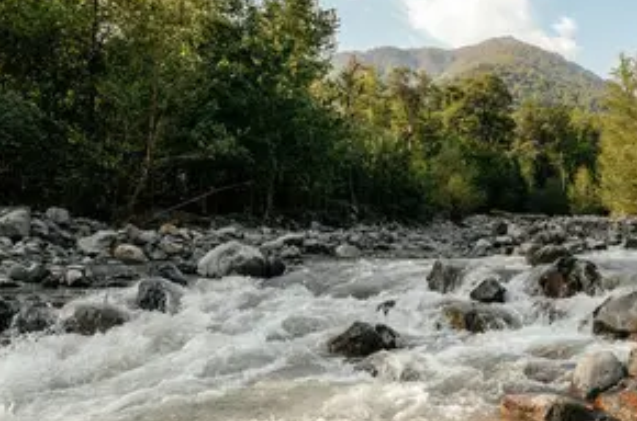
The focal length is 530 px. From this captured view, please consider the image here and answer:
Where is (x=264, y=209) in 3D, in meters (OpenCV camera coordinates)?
(-1.75, -0.06, 20.45)

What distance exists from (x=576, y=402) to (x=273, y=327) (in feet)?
13.1

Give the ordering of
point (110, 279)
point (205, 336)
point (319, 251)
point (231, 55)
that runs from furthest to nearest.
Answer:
point (231, 55)
point (319, 251)
point (110, 279)
point (205, 336)

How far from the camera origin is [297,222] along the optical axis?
20467 mm

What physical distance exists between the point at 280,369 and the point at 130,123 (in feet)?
37.4

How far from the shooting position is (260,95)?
18173 mm

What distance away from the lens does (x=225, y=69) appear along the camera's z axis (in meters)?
17.6

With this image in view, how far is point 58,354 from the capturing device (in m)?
6.05

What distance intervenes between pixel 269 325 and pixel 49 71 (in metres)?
13.0

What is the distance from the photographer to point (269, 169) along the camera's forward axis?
756 inches

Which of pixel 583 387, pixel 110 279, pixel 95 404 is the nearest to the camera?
pixel 583 387

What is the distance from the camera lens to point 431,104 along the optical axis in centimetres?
5179

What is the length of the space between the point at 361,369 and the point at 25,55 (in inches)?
589

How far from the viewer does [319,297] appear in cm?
872

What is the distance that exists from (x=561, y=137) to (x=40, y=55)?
4862 cm

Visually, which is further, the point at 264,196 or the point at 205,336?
the point at 264,196

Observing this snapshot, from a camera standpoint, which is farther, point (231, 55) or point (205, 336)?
point (231, 55)

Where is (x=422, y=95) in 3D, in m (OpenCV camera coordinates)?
(10.03, -10.87, 48.50)

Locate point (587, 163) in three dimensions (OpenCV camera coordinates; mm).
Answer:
(27665, -4913, 49622)

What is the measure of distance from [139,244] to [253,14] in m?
10.6

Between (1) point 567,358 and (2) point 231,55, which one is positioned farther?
(2) point 231,55

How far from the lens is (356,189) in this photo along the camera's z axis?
26.2 meters

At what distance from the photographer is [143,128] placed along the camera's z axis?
51.7 ft
